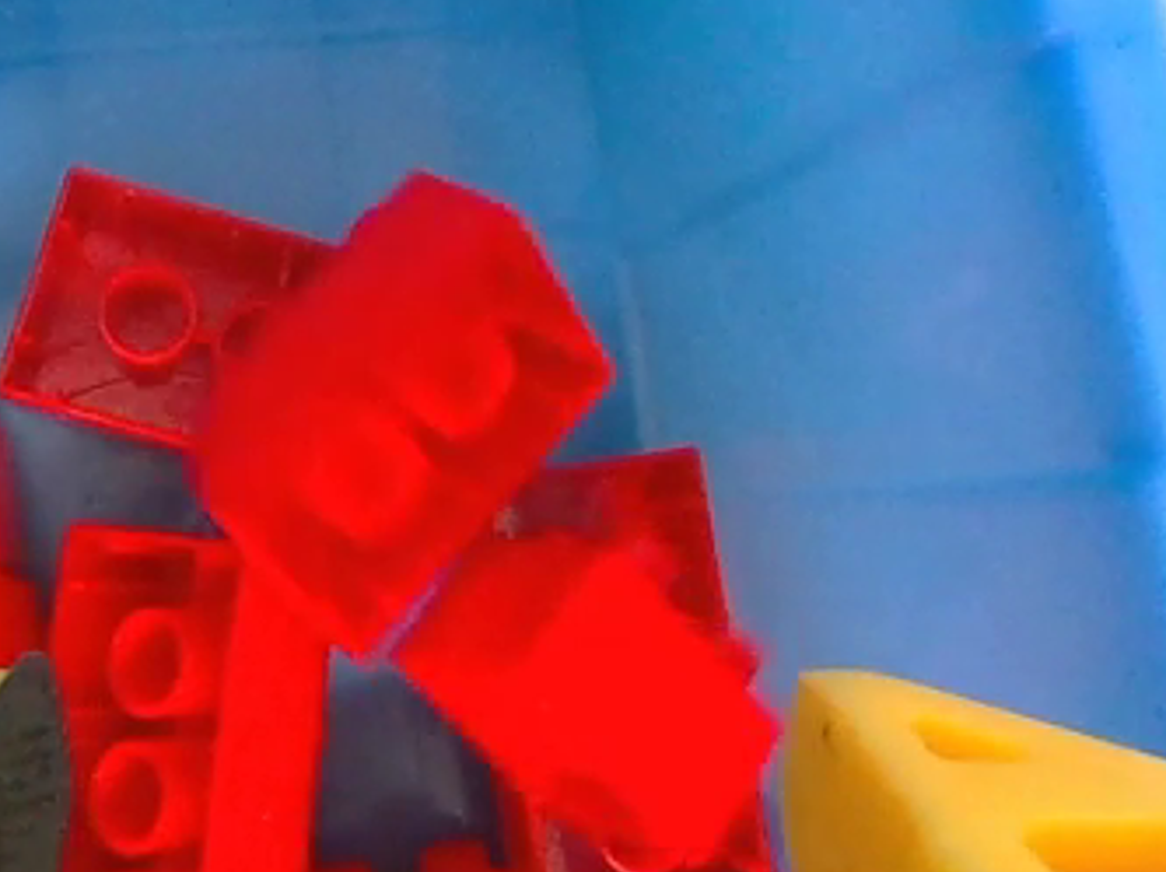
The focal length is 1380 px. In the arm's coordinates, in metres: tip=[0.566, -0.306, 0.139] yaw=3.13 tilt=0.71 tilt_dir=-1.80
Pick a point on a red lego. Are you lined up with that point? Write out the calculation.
Red lego: at (148, 285)
Where the gripper would land if lowered vertically: (303, 677)
Gap right in the picture: about -0.021 m
Gap up in the picture: about 0.049 m
Picture right, in the arm's axes = (cos(yaw), sin(yaw)) = (cos(3.13), sin(3.13)) = (-1.000, 0.012)
Picture up, in the arm's axes = (-sin(yaw), cos(yaw)) = (-0.012, -1.000)
Move = gap right * picture right + gap up * picture up = -0.021 * (-1.000, 0.012) + 0.049 * (-0.012, -1.000) = (0.020, -0.049) m
Goal = tip + move = (0.566, -0.306) + (0.020, -0.049) = (0.586, -0.355) m
Length of the move = sqrt(0.020^2 + (-0.049)^2) = 0.053 m
Lined up (within 0.02 m)? 0.053 >= 0.02, so no
